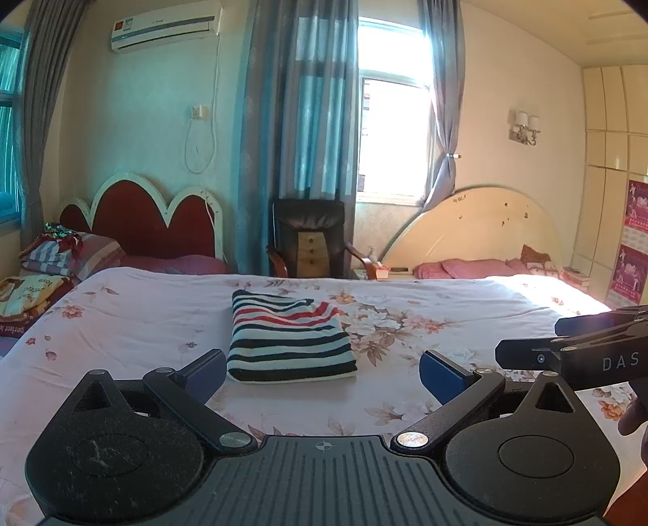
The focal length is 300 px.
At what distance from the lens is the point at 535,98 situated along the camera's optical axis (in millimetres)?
1820

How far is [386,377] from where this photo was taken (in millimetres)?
539

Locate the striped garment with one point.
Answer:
[290, 338]

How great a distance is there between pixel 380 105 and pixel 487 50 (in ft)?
3.811

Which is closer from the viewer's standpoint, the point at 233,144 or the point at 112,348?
the point at 112,348

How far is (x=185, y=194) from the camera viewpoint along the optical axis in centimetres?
178.6

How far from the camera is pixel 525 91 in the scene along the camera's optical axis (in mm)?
1791

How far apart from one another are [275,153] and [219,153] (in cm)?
39.0

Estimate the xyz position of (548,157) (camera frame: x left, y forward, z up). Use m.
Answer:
(-2.057, 2.041, 1.138)

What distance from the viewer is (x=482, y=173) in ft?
6.626

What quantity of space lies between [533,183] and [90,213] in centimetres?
357.8

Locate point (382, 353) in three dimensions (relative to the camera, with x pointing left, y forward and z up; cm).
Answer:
(-11.8, 61.0, -15.0)

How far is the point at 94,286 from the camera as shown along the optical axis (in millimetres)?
748

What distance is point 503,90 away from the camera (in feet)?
5.847

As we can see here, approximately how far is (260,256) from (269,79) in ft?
3.833

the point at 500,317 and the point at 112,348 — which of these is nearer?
the point at 112,348

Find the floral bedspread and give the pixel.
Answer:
(122, 324)

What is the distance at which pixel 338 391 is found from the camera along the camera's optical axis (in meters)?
0.503

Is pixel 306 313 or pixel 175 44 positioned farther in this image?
pixel 175 44
